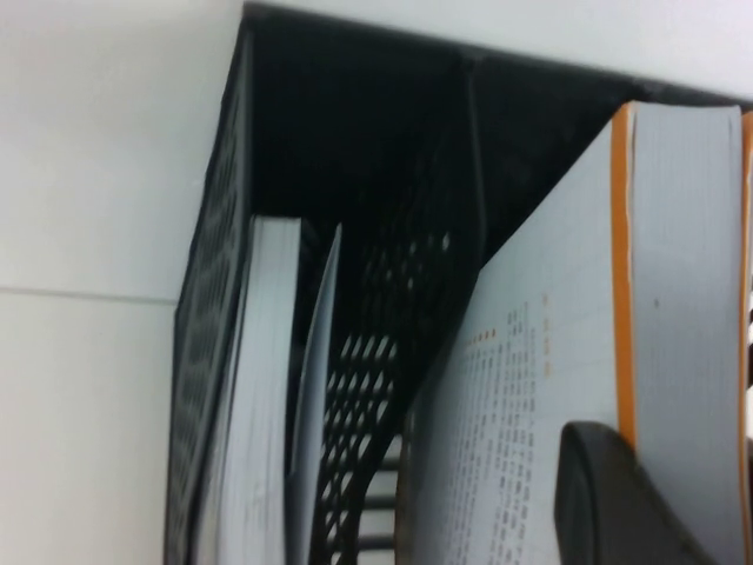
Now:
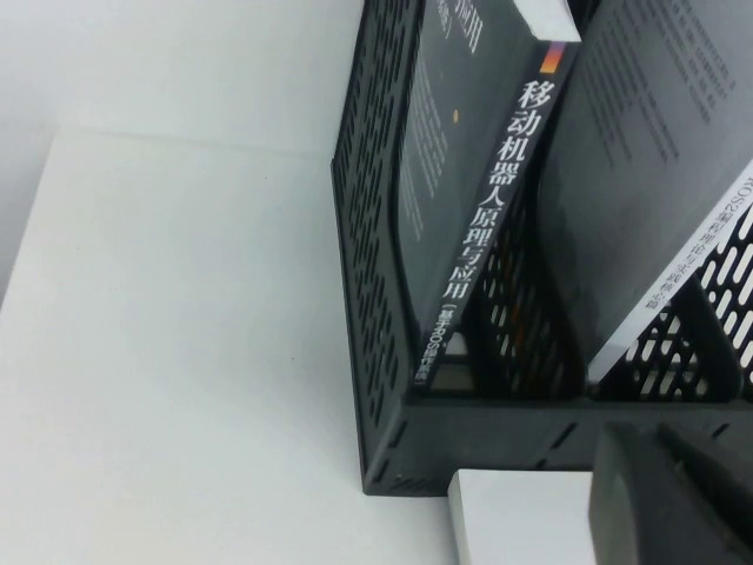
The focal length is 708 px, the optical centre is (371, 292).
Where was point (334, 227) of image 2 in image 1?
[173, 386]
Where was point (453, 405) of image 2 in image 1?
out of view
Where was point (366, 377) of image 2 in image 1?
out of view
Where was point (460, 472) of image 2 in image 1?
out of view
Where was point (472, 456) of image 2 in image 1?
out of view
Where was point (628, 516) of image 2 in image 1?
on the gripper
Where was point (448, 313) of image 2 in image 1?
out of view
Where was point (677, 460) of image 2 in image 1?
on the gripper
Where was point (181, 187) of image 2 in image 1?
out of view
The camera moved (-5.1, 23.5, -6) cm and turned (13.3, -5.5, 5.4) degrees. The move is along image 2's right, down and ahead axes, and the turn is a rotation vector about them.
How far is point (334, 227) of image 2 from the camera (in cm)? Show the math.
In image 1: (173, 386)
Lens distortion: small
Without the rotation = (173, 386) rotated by (-13.3, 5.5, -5.4) degrees = (253, 574)
Disparity in y = 574 - 227 = 347 px
Pixels from centre = 574 - 292 = 282 px
Depth = (focal length · move down - pixels from centre · move ahead) / disparity = (708 · 23.5 - 282 · (-6)) / 347 = (16638 - (-1692)) / 347 = 18330 / 347 = 52.8 cm
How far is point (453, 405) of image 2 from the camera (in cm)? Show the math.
In image 1: out of view, so can't triangulate
Depth ≈ 32.9 cm
